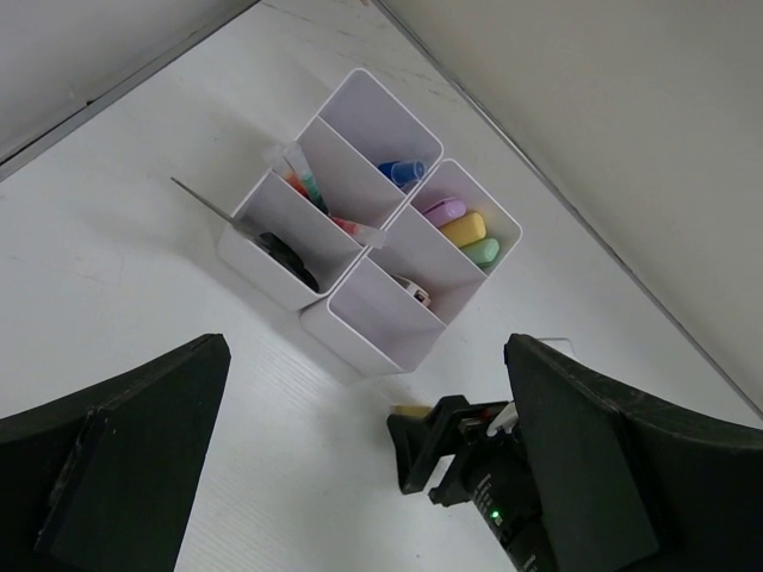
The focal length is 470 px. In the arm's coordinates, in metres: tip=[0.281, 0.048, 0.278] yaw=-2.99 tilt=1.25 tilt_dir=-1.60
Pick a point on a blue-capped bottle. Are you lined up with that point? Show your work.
Blue-capped bottle: at (403, 173)
Going straight down, the gripper lands at: (219, 403)
Gap right in the picture: about 0.109 m
Gap up in the picture: about 0.183 m
Picture right, in the arm's axes = (cos(yaw), sin(yaw)) = (cos(-2.99), sin(-2.99)) = (-0.989, -0.151)
Picture up, in the arm's axes = (-sin(yaw), cos(yaw)) = (0.151, -0.989)
Move = gap right * picture right + gap up * picture up = 0.109 * (-0.989, -0.151) + 0.183 * (0.151, -0.989) = (-0.080, -0.197) m
Goal = tip + move = (0.281, 0.048) + (-0.080, -0.197) = (0.201, -0.149) m
Distance to move = sqrt((-0.080)^2 + (-0.197)^2) = 0.213 m
Lined up (within 0.02 m)? 0.213 >= 0.02, so no
